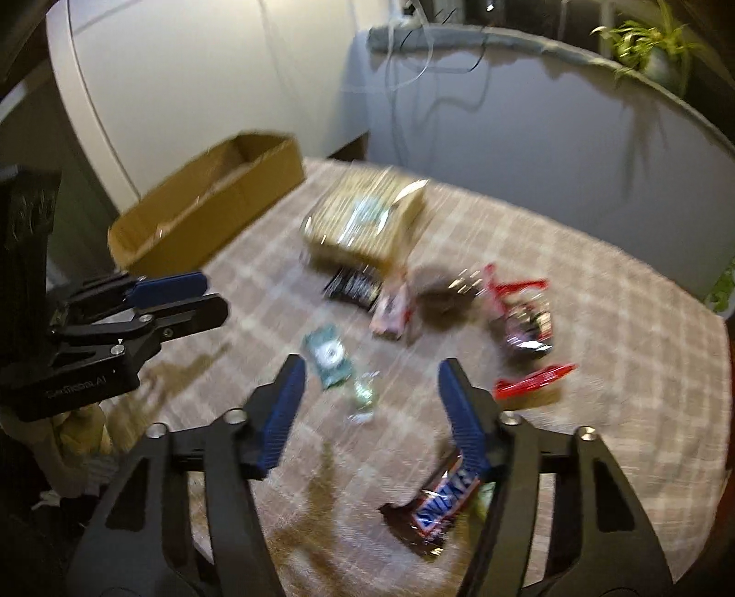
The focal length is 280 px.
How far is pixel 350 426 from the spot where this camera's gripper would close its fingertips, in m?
0.060

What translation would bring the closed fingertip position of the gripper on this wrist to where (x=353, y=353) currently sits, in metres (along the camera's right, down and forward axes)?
(-0.012, 0.008, 0.065)

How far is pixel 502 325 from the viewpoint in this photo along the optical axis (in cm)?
17.1

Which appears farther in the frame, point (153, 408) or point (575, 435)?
point (153, 408)

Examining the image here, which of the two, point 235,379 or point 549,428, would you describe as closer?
point 549,428

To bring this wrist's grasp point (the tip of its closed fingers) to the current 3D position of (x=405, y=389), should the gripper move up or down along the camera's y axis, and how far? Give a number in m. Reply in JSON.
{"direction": "down", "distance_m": 0.028}

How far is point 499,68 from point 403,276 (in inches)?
22.24

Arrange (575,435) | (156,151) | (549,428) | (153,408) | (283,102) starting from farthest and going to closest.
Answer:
(283,102), (156,151), (153,408), (549,428), (575,435)

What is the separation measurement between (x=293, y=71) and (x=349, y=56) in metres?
0.197

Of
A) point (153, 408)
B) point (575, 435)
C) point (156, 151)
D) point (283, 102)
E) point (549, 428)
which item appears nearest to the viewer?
point (575, 435)

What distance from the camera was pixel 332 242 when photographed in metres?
0.218

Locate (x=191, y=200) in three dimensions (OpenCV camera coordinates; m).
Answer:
(-0.276, -0.139, 0.360)

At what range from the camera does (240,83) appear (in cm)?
37.5

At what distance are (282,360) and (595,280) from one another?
27.9cm

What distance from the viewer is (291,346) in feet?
0.663

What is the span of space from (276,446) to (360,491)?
0.096 metres

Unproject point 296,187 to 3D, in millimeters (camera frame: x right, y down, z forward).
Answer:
(-95, -133, 341)

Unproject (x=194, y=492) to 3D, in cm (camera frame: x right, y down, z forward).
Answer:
(-12.4, 14.4, 13.2)

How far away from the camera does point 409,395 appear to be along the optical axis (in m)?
0.171

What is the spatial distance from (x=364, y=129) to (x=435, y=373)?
76.1 cm

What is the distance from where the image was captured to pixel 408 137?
696 mm

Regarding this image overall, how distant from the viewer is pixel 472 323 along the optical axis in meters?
0.197

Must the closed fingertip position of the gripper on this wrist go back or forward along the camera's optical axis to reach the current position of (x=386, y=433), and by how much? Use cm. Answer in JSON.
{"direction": "forward", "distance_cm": 2.8}

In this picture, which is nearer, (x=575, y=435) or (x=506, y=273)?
(x=575, y=435)

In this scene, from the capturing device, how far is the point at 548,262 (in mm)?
219

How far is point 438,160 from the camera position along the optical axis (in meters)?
0.699

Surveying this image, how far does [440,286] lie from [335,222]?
102 mm
